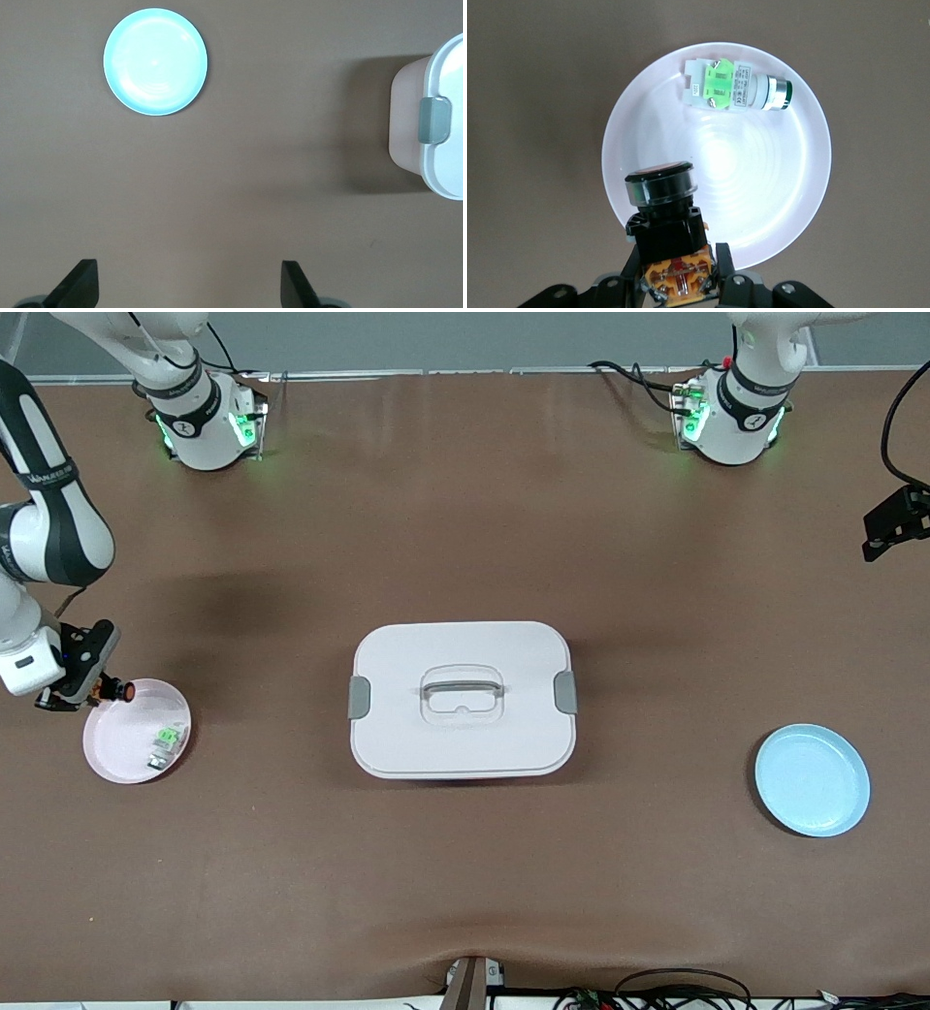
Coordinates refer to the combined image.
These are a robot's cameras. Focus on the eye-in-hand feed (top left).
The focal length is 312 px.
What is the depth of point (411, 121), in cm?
49.0
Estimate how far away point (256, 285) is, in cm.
63.3
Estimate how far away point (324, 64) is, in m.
0.566
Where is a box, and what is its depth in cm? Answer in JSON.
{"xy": [432, 117], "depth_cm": 42.7}
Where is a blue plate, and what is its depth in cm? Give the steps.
Location: (156, 62)
Endpoints: (117, 24), (193, 99)
Apparent span = sqrt((193 - 117)**2 + (99 - 24)**2) = 107 px
True span ~ 18.6 cm
Distance = focal length * true span / apparent span = 312 * 18.6 / 107 = 54.2 cm
